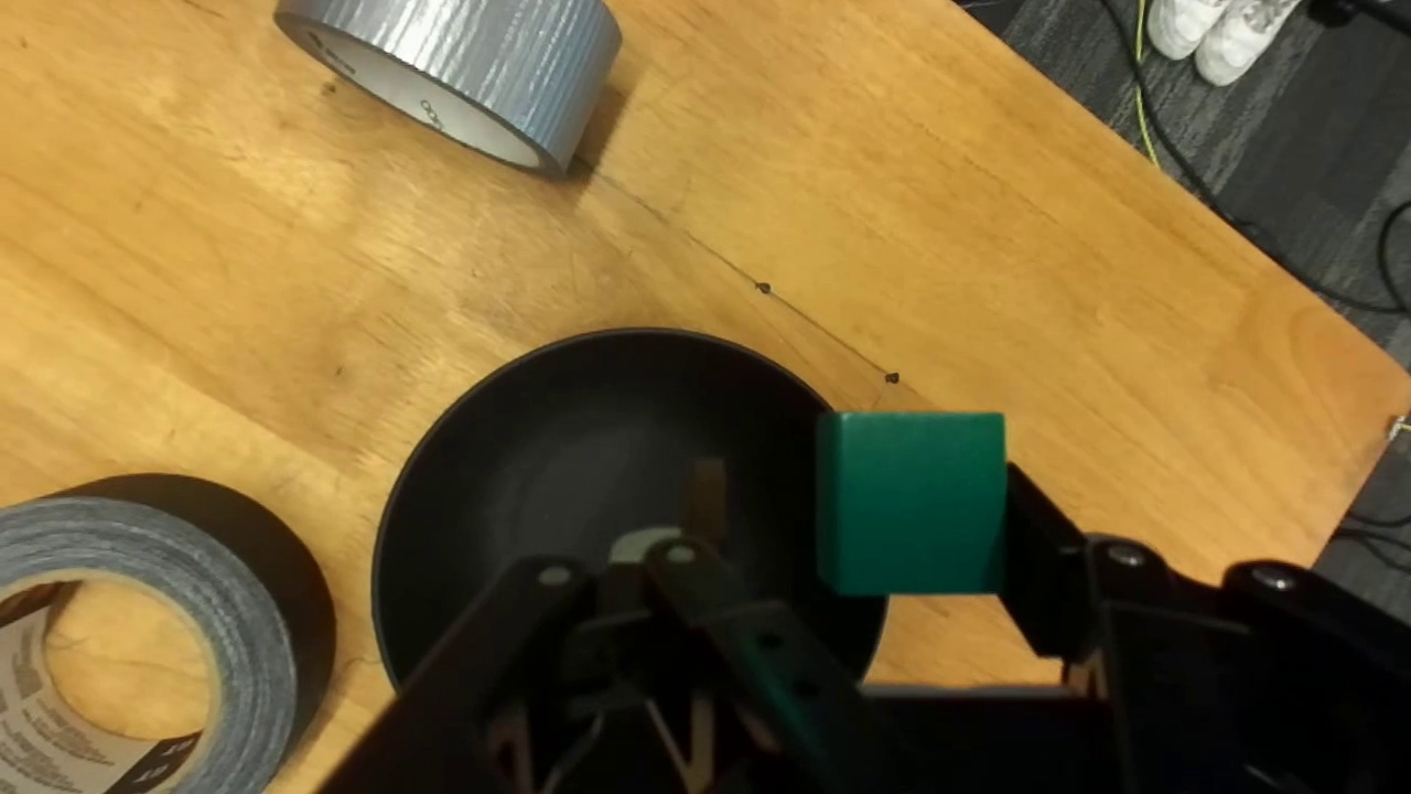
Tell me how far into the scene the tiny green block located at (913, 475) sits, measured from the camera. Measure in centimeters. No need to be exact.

Roughly 16 cm.

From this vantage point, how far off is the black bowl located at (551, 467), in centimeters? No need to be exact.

It's about 31 cm away.

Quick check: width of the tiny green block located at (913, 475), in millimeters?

Looks like 36 mm.

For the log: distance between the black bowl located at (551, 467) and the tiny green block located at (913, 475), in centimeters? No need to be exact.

19 cm or so.

